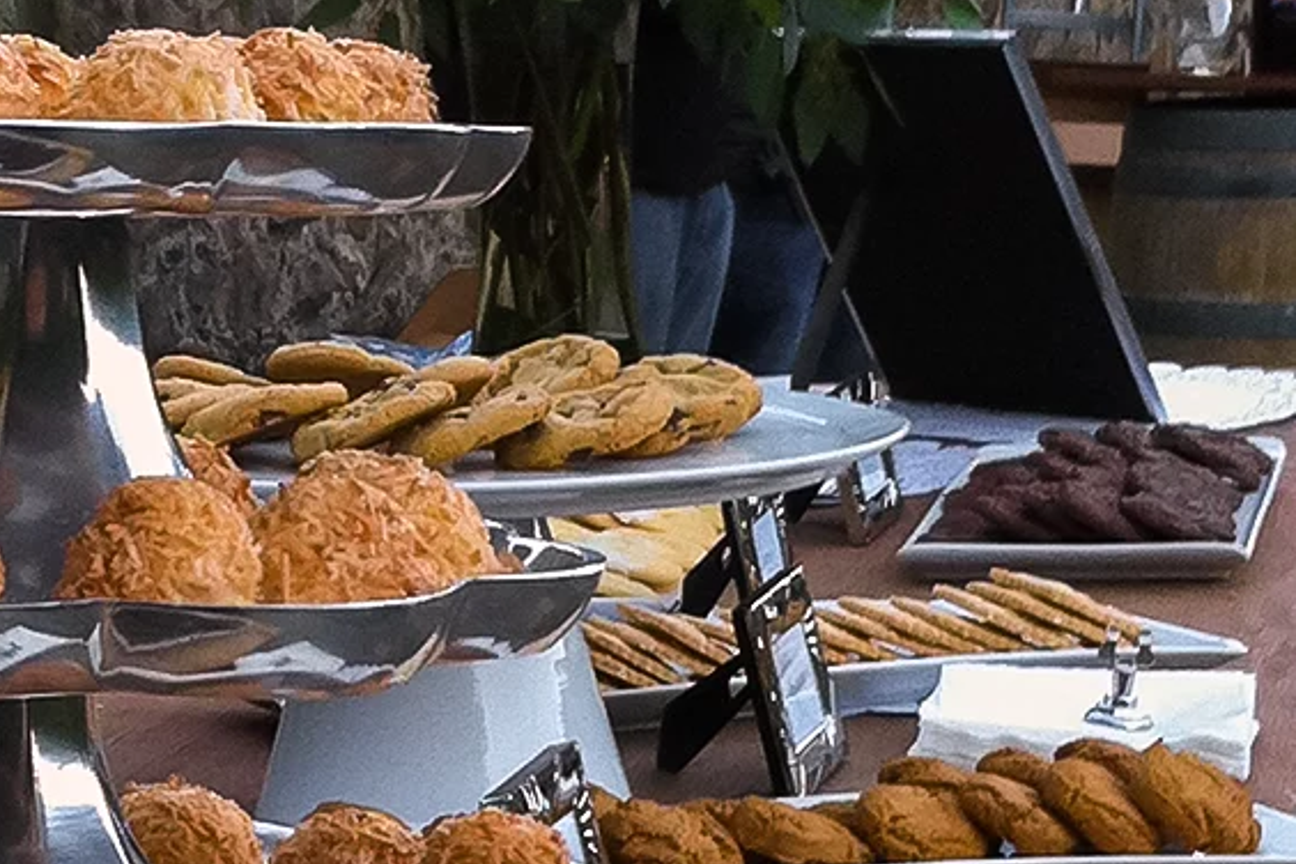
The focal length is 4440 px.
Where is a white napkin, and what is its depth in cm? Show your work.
Position in the image: (1067, 699)
Edges: (920, 708), (1251, 713)
Span in the image = sqrt((1251 - 920)^2 + (713 - 708)^2) = 331 px
Real span: about 14.3 cm
Depth = focal length * real span / span in the image = 4440 * 14.3 / 331 = 191.8 cm
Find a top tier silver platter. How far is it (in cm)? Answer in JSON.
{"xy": [28, 162], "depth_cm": 108.5}
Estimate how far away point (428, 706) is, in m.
1.709
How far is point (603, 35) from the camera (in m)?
2.087
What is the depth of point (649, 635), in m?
2.106
